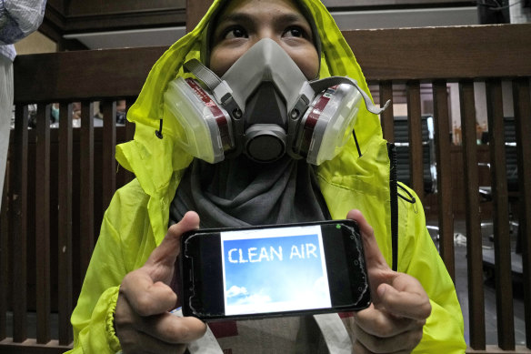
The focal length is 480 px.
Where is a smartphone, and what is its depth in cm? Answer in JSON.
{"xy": [273, 271], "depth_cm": 38.9}
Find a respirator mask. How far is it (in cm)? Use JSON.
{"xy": [264, 109], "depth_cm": 53.1}
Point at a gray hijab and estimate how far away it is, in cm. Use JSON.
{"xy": [249, 194], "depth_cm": 50.8}
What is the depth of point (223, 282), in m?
0.387
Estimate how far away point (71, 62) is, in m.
0.788
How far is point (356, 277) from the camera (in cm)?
39.0
